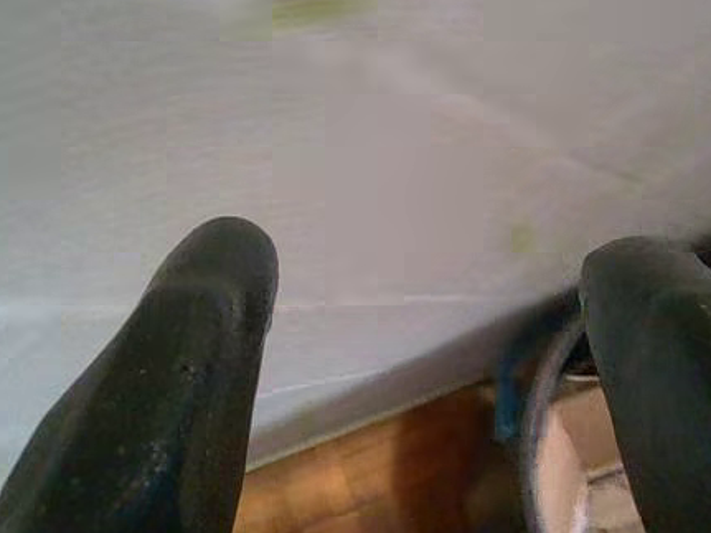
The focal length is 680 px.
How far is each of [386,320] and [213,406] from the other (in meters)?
0.306

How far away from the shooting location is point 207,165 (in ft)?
0.545

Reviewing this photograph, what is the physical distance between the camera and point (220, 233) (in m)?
0.099

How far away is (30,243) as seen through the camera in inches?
6.62

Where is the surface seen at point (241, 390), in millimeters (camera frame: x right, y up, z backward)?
(-13, -14, -79)

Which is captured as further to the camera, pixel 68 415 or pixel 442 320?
pixel 442 320

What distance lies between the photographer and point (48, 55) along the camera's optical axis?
11.7cm

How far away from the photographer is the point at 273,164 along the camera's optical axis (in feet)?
0.582

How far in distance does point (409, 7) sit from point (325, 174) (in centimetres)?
6.3

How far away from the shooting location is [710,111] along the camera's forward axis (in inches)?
10.63

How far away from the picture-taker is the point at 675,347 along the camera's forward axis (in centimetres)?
7.3

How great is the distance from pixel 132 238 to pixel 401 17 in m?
0.094

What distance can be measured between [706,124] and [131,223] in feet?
0.803

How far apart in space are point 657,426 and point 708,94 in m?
0.221

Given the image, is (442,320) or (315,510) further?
(315,510)

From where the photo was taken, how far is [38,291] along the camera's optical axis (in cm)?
19.1

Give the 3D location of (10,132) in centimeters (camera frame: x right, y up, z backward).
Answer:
(-6.7, 2.6, -13.1)

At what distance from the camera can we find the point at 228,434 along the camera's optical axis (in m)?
0.074

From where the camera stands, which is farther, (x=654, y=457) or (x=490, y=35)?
(x=490, y=35)

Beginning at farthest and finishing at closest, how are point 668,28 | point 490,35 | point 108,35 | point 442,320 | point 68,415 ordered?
point 442,320
point 668,28
point 490,35
point 108,35
point 68,415

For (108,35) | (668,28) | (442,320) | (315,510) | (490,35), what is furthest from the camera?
(315,510)

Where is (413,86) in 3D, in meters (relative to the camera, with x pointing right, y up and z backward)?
(0.015, 0.047, -0.170)

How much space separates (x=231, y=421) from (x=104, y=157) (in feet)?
0.306
